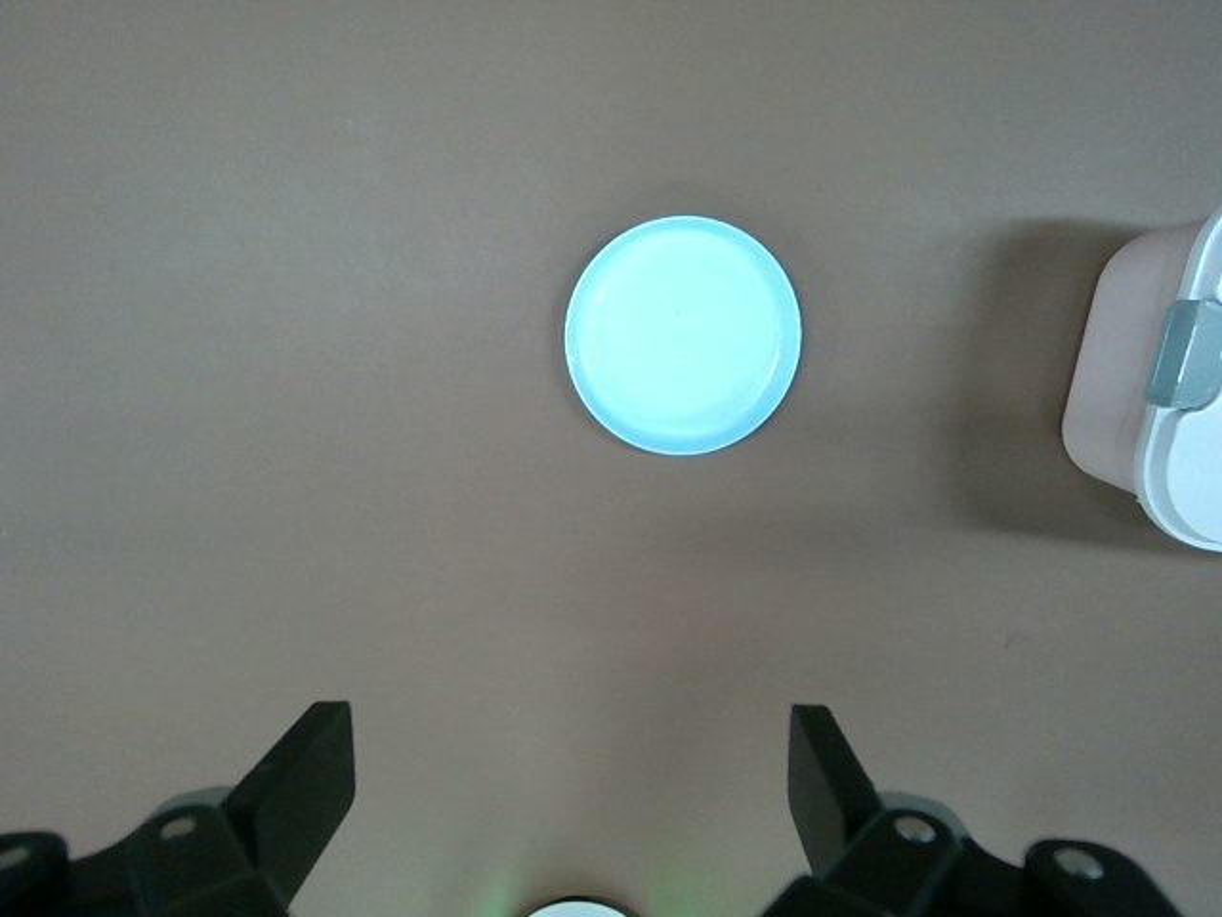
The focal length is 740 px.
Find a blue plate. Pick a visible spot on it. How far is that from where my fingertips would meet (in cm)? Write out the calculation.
Where the fingertips would meet: at (570, 746), depth ≈ 16.4 cm
Blue plate: at (684, 323), depth ≈ 59.3 cm
Ahead = object depth − fingertip depth = 59.3 − 16.4 = 42.9 cm
Right of the fingertips ≈ 6.4 cm
Down from the fingertips ≈ -17.6 cm
Distance = √(ahead² + right² + down²) = √(42.9² + 6.4² + (-17.6)²) = 46.8 cm
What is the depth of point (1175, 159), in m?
0.57
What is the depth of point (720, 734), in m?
0.67
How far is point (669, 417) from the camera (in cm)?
60.8
